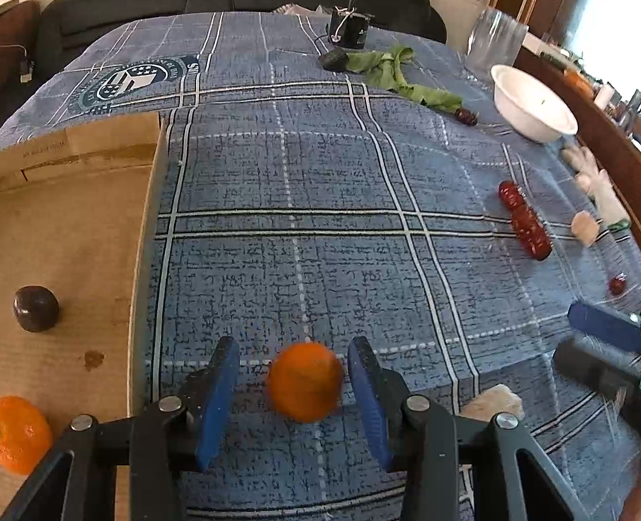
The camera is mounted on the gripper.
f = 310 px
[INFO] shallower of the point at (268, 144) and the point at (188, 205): the point at (188, 205)
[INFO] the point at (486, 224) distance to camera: 208 mm
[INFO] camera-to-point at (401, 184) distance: 210 mm
